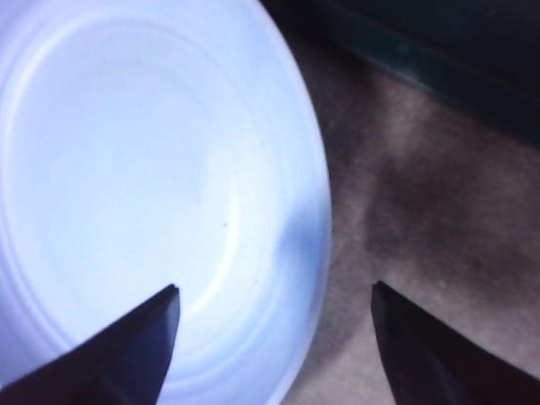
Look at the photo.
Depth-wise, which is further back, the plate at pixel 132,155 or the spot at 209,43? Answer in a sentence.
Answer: In this photo, of the plate at pixel 132,155 and the spot at 209,43, the more distant one is the plate at pixel 132,155.
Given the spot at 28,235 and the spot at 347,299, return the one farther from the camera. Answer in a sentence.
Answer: Given the spot at 28,235 and the spot at 347,299, the farther one from the lens is the spot at 28,235.
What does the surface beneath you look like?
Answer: It is a brownish-grey, mottled surface with darker patches.
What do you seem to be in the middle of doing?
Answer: Reaching toward a dish
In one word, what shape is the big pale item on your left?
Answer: Round
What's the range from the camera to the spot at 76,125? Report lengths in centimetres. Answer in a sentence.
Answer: The distance from the camera to the spot at 76,125 is 18.3 cm.
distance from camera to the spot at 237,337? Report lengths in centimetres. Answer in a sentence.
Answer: Along the camera's viewing axis, the spot at 237,337 is 15.7 cm out.
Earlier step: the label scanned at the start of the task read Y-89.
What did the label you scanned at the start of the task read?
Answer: Y-89
